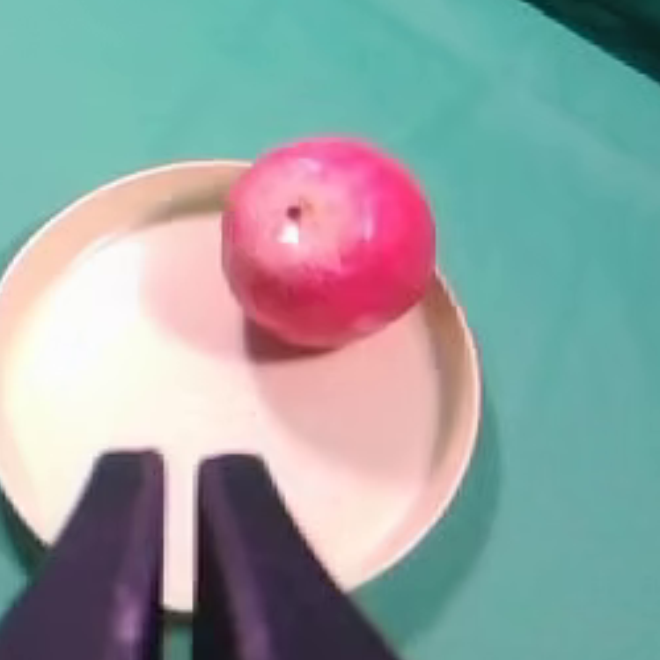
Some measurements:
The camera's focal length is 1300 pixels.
Q: Hey, the place where the yellow plate at column 91, row 360 is: how would the apple at column 331, row 244 have to move to get there, in the camera's left/right, up/down and forward/back?
A: 8 centimeters to the left, 4 centimeters down and 5 centimeters forward.
Q: So the gripper opens to 3 centimeters. Is the apple narrow enough for it?
A: No.
